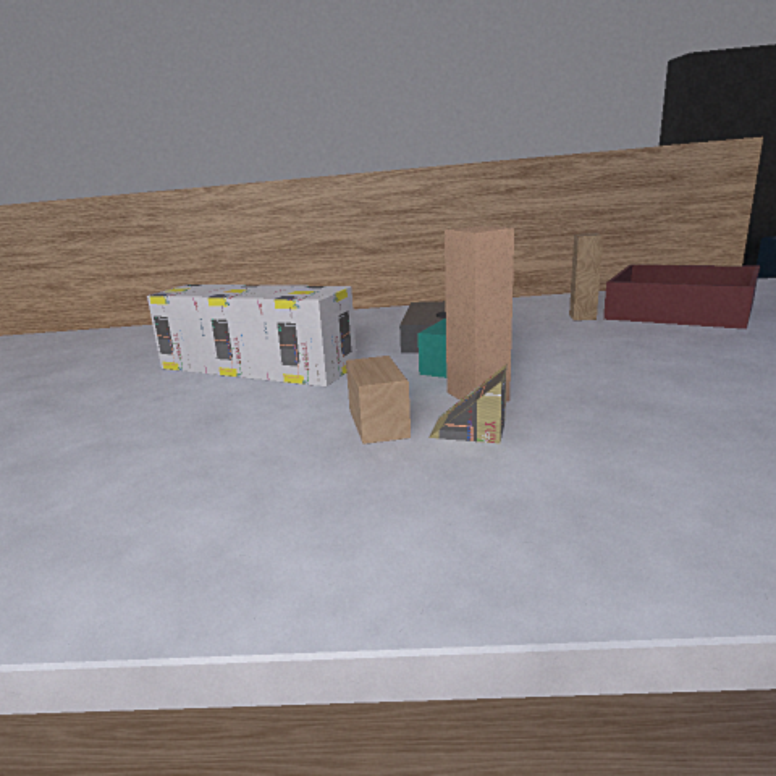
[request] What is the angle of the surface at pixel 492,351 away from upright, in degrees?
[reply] around 0 deg
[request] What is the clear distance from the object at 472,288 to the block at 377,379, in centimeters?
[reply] around 5.7 centimetres
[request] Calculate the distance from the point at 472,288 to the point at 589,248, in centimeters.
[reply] around 32.2 centimetres
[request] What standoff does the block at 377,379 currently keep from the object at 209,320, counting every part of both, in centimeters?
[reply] around 7.0 centimetres
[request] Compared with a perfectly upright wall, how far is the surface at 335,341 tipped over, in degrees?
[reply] around 0 deg
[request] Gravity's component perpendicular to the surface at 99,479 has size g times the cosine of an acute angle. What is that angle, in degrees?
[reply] around 0 deg
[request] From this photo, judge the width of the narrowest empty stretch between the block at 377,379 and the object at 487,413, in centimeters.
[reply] around 1.4 centimetres
